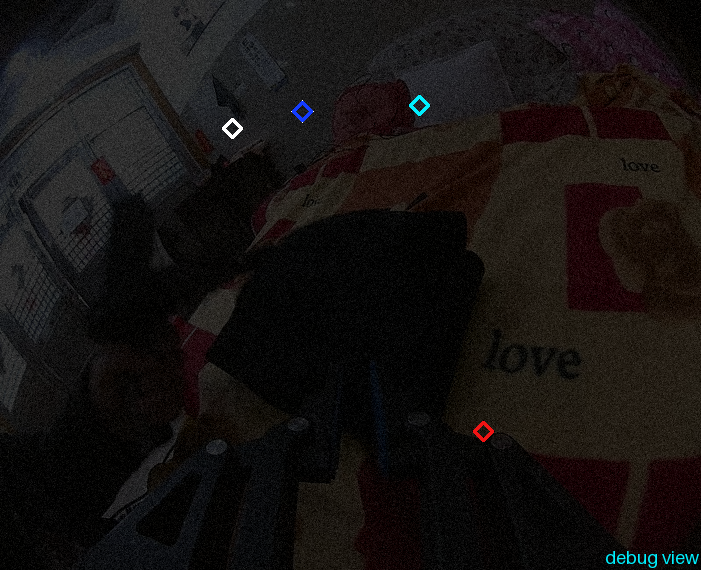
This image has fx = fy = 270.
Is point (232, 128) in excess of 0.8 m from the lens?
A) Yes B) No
A
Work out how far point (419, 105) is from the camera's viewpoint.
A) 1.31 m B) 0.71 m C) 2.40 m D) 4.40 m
B
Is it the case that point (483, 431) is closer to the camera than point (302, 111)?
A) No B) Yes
B
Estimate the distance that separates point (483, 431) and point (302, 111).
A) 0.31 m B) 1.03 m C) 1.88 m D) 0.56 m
C
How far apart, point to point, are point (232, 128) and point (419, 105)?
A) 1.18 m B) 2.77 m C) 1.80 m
C
